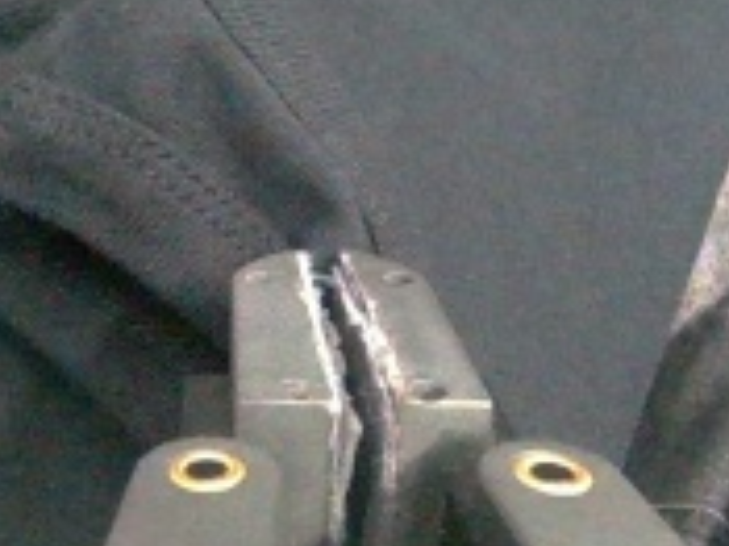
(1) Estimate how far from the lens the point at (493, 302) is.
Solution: 17.4cm or so.
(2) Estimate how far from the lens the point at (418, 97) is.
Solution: 18.9cm or so.
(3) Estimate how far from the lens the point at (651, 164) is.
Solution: 20.9cm or so.
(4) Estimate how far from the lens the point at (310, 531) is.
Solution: 8.1cm or so.
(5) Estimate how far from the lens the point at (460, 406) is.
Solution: 8.1cm or so.
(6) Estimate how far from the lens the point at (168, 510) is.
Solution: 6.5cm or so.
